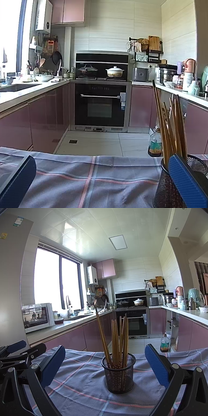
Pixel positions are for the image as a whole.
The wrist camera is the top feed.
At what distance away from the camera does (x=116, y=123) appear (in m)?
2.528

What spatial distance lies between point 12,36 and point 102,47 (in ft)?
5.032

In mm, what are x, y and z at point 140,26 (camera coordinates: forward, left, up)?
(2734, -656, 1421)

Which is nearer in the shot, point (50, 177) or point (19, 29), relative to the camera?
point (50, 177)

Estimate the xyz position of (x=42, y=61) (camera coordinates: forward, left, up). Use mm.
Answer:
(2219, 887, 617)

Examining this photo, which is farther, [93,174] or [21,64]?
[21,64]

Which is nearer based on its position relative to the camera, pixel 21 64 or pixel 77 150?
pixel 77 150

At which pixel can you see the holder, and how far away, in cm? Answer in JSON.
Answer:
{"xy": [170, 193], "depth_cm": 23.3}

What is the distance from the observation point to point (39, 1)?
2.063 meters

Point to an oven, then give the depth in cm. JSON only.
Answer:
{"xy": [102, 101], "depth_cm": 245.6}

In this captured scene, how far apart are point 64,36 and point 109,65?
3.190 ft

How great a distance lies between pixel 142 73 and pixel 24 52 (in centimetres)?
177.1

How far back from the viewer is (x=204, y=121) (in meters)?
1.060

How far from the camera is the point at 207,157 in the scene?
0.417 metres

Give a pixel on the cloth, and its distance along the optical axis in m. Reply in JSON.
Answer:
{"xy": [89, 198], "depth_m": 0.285}

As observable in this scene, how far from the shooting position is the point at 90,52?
2720 mm

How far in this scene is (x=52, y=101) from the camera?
62.85 inches

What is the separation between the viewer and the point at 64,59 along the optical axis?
279.3 cm

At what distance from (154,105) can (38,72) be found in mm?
1761

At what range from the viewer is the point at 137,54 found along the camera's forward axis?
2.776 m
